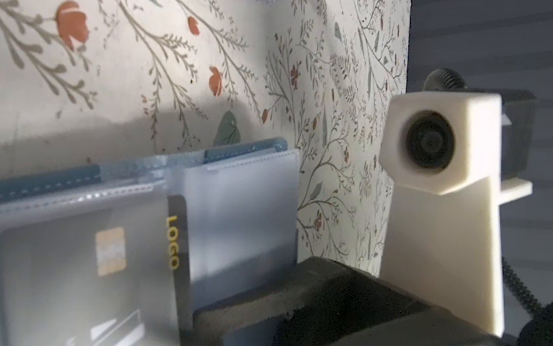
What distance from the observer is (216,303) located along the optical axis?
14.5cm

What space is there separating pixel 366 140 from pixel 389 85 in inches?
5.80

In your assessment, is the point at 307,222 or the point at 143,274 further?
the point at 307,222

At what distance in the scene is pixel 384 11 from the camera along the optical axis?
54.0 cm

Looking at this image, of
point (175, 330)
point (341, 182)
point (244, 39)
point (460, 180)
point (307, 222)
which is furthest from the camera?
point (341, 182)

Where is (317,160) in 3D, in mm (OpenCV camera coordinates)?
(28, -7, 321)

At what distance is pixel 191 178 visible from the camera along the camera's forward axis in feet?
0.442

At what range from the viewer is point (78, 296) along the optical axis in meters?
0.097

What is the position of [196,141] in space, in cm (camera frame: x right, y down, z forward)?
(-3.4, -1.2, 17.3)

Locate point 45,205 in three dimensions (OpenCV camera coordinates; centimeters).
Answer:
(-5.4, 0.7, 9.1)

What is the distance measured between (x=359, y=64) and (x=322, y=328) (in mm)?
309

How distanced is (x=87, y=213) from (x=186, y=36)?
0.294 feet

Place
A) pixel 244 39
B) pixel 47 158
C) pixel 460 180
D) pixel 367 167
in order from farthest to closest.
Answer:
1. pixel 367 167
2. pixel 244 39
3. pixel 460 180
4. pixel 47 158

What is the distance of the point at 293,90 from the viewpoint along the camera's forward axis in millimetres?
274

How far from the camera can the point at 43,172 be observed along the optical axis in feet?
0.344

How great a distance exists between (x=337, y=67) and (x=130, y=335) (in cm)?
29.6

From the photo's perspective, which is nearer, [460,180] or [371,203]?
[460,180]

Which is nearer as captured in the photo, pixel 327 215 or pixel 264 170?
pixel 264 170

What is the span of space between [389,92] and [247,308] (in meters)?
0.481

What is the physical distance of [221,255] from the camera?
14.9cm

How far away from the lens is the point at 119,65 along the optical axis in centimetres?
13.2

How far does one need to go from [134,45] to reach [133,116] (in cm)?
2.2

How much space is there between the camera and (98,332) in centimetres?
10.3
